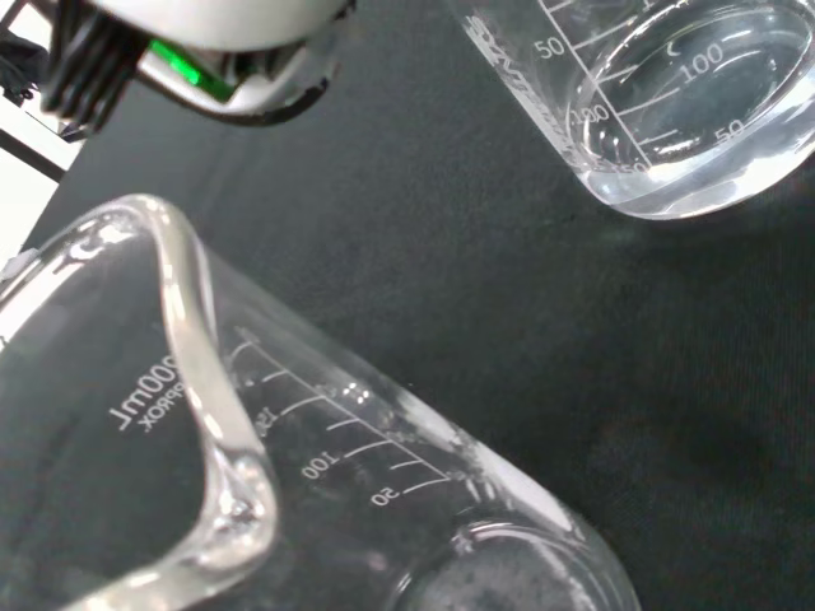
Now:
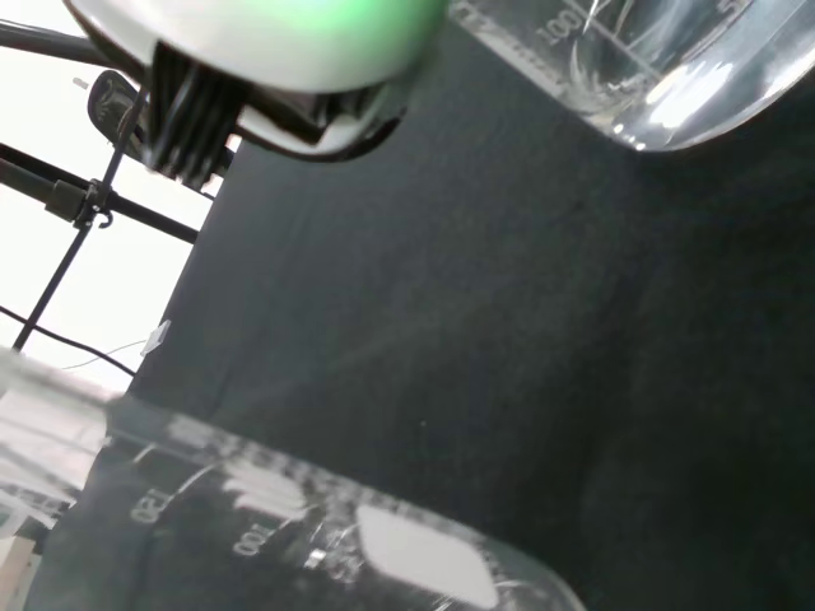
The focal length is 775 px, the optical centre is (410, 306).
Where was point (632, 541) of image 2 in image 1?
[641, 490]
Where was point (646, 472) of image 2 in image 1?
[652, 439]
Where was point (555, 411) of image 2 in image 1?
[558, 385]
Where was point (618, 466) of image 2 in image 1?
[625, 433]
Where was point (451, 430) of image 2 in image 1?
[442, 393]
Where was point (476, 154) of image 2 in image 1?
[452, 150]
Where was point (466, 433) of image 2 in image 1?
[460, 396]
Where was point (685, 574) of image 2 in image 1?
[692, 515]
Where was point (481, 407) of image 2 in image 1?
[477, 376]
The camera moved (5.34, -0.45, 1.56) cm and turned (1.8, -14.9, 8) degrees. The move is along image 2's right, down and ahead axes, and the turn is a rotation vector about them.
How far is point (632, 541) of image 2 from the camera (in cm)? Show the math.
In image 1: (641, 490)
Lens distortion: small
Corrected for the turn = (641, 490) rotated by (-1.8, 14.9, -8) degrees = (917, 487)
Parallax in x = 917 − 632 = 285 px
Pixels from centre = 917 − 410 = 507 px
Depth = (focal length × move right − pixels from centre × move ahead) ÷ parallax = (775 × 5.34 − 507 × 1.56) ÷ 285 = (4138.5 − 790.92) ÷ 285 = 3347.58 ÷ 285 = 11.7 cm
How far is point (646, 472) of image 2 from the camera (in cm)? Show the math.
In image 1: (652, 439)
Lens distortion: small
Corrected for the turn = (652, 439) rotated by (-1.8, 14.9, -8) degrees = (922, 428)
Parallax in x = 922 − 646 = 276 px
Pixels from centre = 922 − 410 = 512 px
Depth = (focal length × move right − pixels from centre × move ahead) ÷ parallax = (775 × 5.34 − 512 × 1.56) ÷ 276 = (4138.5 − 798.72) ÷ 276 = 3339.78 ÷ 276 = 12.1 cm
